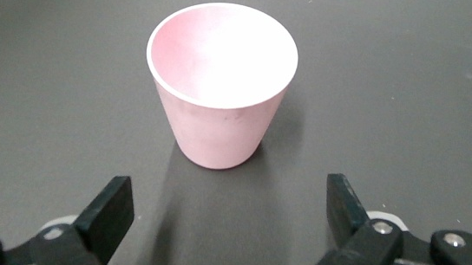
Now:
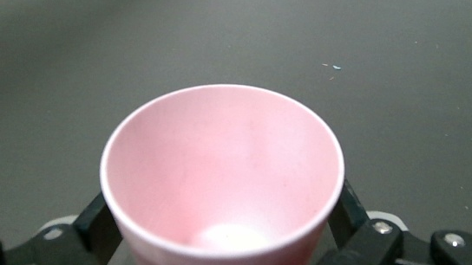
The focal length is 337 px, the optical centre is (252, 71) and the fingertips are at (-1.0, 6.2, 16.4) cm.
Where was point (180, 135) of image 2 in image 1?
[191, 39]
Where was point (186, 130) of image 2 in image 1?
[194, 36]
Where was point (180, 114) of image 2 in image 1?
[191, 25]
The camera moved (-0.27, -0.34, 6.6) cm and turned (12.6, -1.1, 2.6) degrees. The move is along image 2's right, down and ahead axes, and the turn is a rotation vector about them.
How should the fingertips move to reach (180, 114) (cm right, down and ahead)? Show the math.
Same point in image 1: (191, 25)
Lens distortion: small
With the camera's turn undone = (191, 25) rotated by (-12.6, 1.1, -2.6) degrees = (198, 102)
Parallax in x = 198 - 180 = 18 px
Pixels from centre = 198 - 252 = -54 px
Depth = (focal length × move right - pixels from centre × move ahead) / parallax = (337 × (-0.27) - (-54) × 6.6) / 18 = (-90.99 - (-356.4)) / 18 = 265.41 / 18 = 14.7 cm
Right of the camera = (x - centre x) × depth / focal length = (180 - 252) × 14.7 / 337 = -3.1 cm
Down from the camera = (y - centre y) × depth / focal length = (114 - 71) × 14.7 / 337 = 1.9 cm
From the fingertips = (right, down, depth) - fingertips = (-3.1, 1.9, 14.7) - (-1.0, 6.2, 16.4) = (-2.1, -4.3, -1.7) cm
Between the fingers? no
